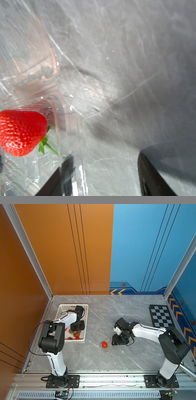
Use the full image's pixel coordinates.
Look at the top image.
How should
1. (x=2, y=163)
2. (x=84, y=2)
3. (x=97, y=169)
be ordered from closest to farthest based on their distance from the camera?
(x=84, y=2)
(x=97, y=169)
(x=2, y=163)

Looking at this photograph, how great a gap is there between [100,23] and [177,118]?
74 millimetres

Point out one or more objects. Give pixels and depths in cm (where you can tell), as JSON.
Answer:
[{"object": "berry", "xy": [20, 132], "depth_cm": 10.7}, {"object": "open clear container", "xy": [24, 66]}]

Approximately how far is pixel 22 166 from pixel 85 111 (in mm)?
209

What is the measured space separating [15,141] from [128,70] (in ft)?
0.362

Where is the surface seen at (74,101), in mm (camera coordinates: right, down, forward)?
(-21, 2, 106)

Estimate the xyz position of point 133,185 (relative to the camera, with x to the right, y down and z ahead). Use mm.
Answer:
(34, 78, 110)

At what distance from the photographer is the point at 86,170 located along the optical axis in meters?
0.136

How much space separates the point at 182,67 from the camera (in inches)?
2.33

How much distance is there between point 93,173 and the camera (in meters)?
0.132

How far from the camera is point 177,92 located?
65 millimetres

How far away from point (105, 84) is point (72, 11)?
50mm

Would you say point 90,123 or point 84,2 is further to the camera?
point 90,123

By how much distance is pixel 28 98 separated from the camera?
0.137m

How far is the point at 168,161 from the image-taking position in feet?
0.273

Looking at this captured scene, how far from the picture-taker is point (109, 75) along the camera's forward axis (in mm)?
81

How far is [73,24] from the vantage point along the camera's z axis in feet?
0.262
